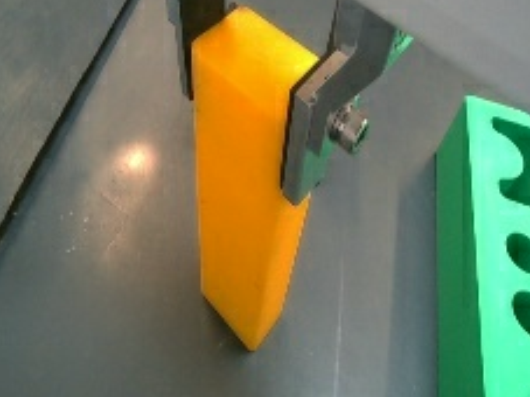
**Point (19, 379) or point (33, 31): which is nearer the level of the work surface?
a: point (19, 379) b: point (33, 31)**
a

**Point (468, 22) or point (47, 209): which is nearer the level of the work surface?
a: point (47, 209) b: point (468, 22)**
a

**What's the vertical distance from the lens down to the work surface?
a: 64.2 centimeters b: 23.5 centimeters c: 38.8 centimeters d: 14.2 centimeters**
b

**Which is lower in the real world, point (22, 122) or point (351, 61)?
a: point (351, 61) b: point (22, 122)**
b

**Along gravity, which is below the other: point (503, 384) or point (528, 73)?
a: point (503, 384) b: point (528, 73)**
a

